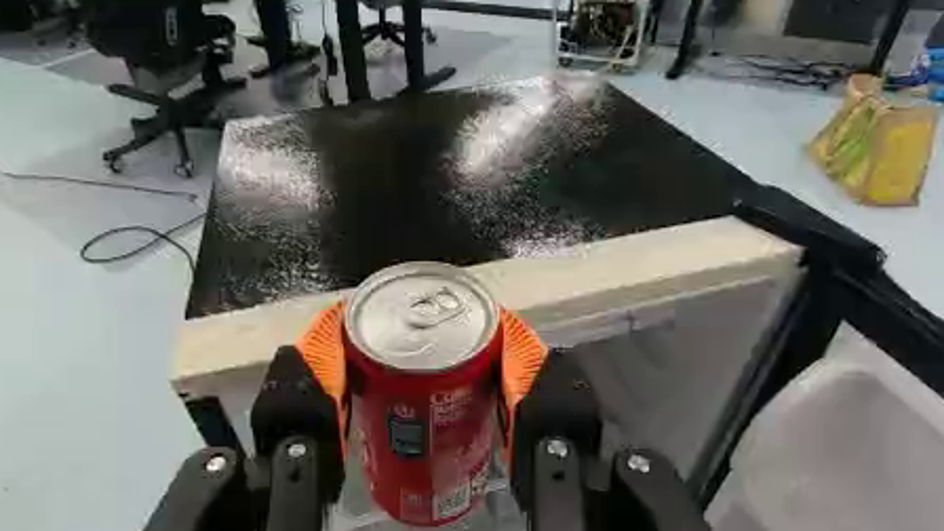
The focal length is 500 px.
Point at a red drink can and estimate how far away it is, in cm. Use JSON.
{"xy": [424, 428], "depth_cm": 15.6}
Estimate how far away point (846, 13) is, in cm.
260.1
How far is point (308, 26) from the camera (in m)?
3.985
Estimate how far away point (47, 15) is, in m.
4.649
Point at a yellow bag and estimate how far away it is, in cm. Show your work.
Position in the image: (879, 142)
Endpoints: (828, 121), (925, 168)
Size in the image = sqrt((925 - 828)**2 + (168 - 121)**2) = 108 px
Actual size ~ 37.7 cm
Depth = focal length * actual size / size in the image = 500 * 37.7 / 108 = 174.5 cm
